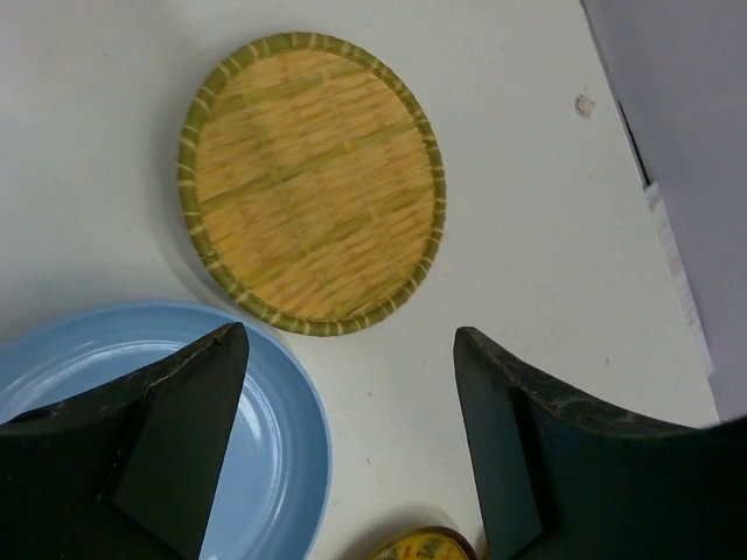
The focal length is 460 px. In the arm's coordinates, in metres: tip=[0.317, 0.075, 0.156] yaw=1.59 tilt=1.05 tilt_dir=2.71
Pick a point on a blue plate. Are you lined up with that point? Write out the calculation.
Blue plate: pixel (274, 443)
Where the gripper would land if lowered straight down: (214, 316)
Gap right in the image ≈ 0.035 m
Gap up in the image ≈ -0.079 m
Image right, in the arm's axes = (cos(yaw), sin(yaw)) = (cos(1.59), sin(1.59)) = (-0.019, 1.000)
Image up, in the arm's axes = (-sin(yaw), cos(yaw)) = (-1.000, -0.019)
Move = gap right × image right + gap up × image up = 0.035 × (-0.019, 1.000) + (-0.079) × (-1.000, -0.019) = (0.078, 0.037) m
Target = tip + move = (0.317, 0.075) + (0.078, 0.037) = (0.395, 0.112) m
Length of the move = √(0.078² + 0.037²) = 0.086 m
Lined up (within 0.02 m)? 0.086 ≥ 0.02, so no
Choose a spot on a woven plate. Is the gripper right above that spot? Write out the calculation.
Woven plate: pixel (311, 181)
Where the gripper would land if lowered straight down: (214, 316)
Gap right in the image ≈ 0.056 m
Gap up in the image ≈ 0.081 m
Image right, in the arm's axes = (cos(yaw), sin(yaw)) = (cos(1.59), sin(1.59)) = (-0.019, 1.000)
Image up, in the arm's axes = (-sin(yaw), cos(yaw)) = (-1.000, -0.019)
Move = gap right × image right + gap up × image up = 0.056 × (-0.019, 1.000) + 0.081 × (-1.000, -0.019) = (-0.082, 0.054) m
Target = tip + move = (0.317, 0.075) + (-0.082, 0.054) = (0.235, 0.129) m
Length of the move = √((-0.082)² + 0.054²) = 0.098 m
Lined up (within 0.02 m)? 0.098 ≥ 0.02, so no
